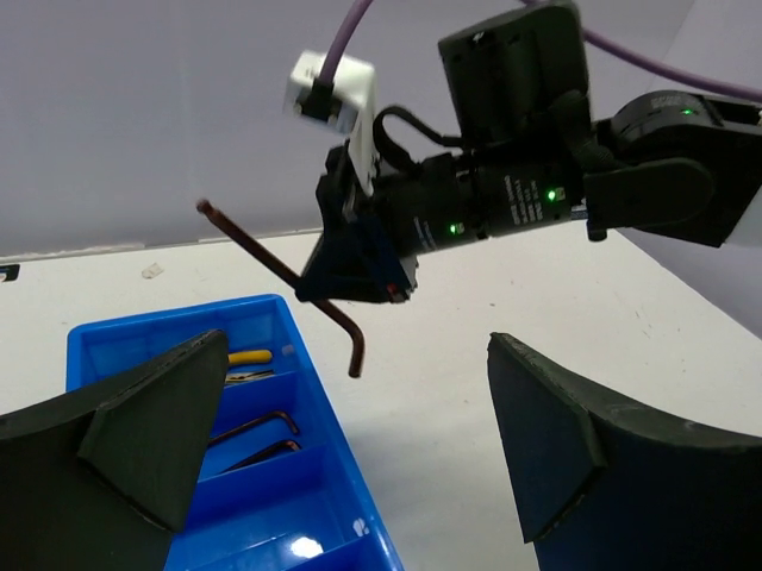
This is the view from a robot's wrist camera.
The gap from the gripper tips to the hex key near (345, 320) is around 9.6 in.
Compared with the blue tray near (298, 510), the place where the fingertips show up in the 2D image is higher.
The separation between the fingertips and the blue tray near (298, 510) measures 12.5 in.
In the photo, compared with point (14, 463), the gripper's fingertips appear higher.
